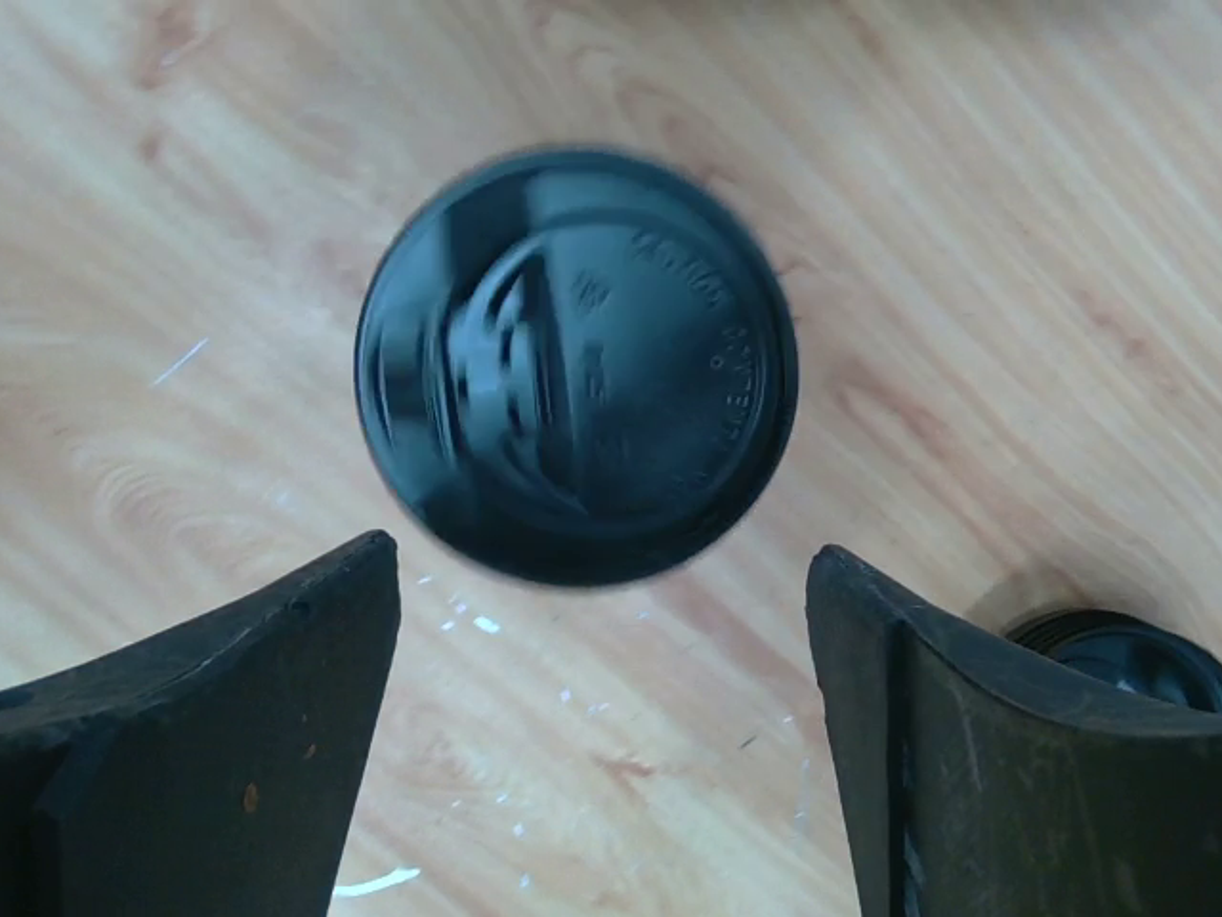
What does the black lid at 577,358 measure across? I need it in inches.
3.3in

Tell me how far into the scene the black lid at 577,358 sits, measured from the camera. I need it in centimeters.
15.2cm

